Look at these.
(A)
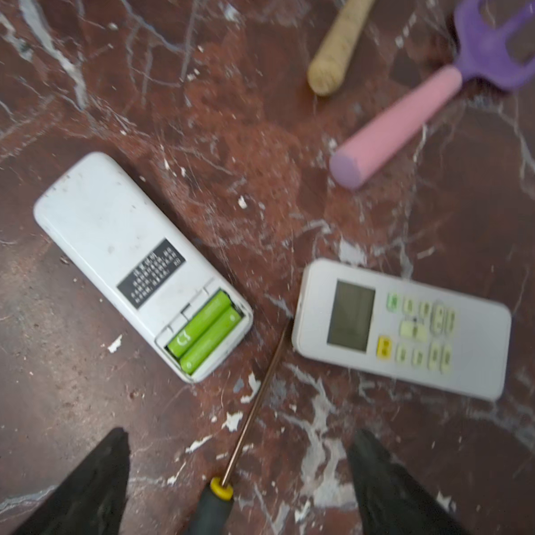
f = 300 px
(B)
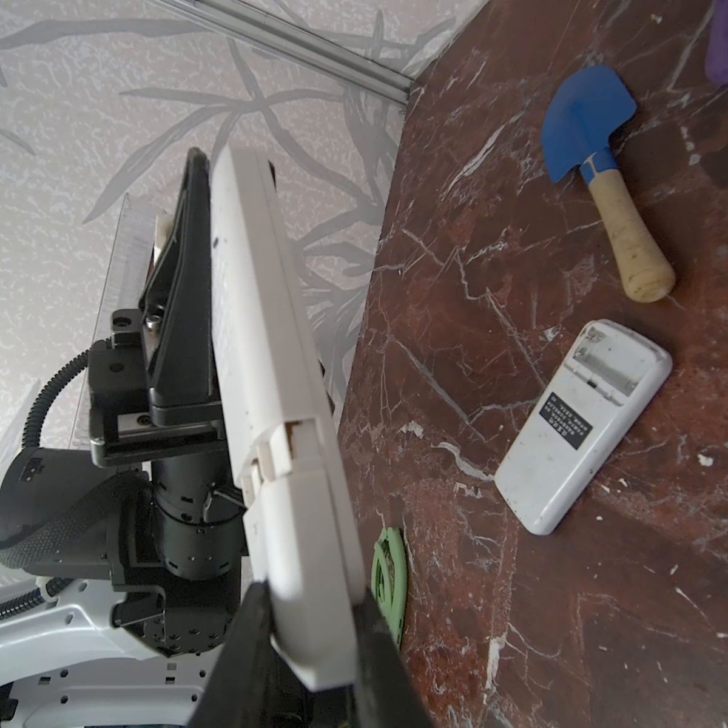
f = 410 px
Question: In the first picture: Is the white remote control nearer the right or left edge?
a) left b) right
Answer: a

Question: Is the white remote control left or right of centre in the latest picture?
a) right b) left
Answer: a

